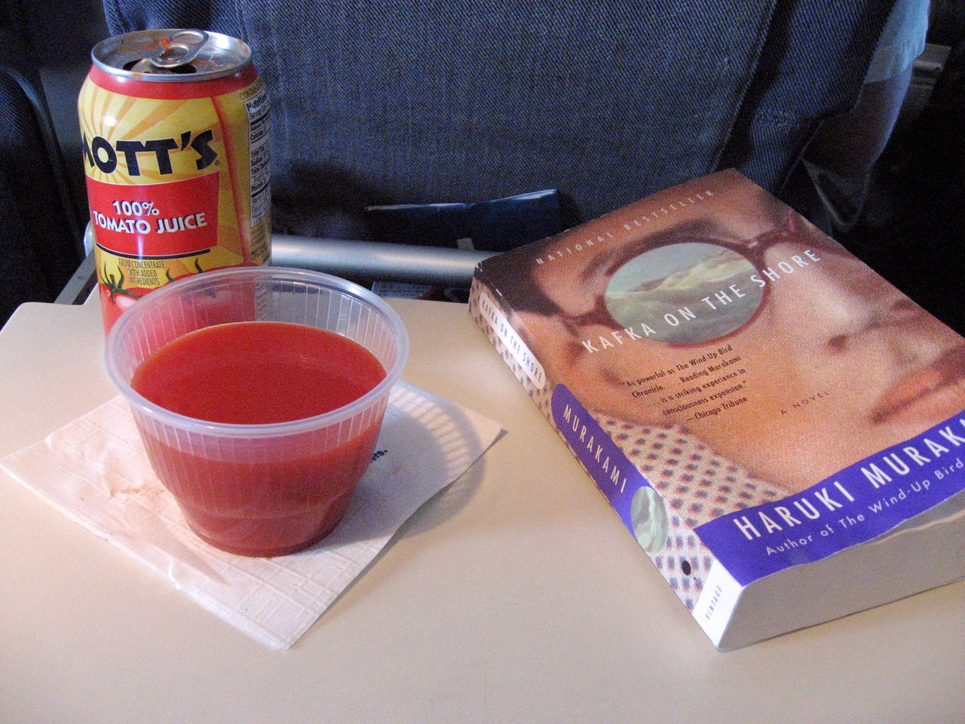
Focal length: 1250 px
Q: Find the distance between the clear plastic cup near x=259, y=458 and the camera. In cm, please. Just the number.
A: 36.4
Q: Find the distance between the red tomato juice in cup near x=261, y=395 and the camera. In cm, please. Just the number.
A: 38.3
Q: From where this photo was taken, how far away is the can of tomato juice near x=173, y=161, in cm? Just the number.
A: 40.7
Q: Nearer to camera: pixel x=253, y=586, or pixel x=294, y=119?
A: pixel x=253, y=586
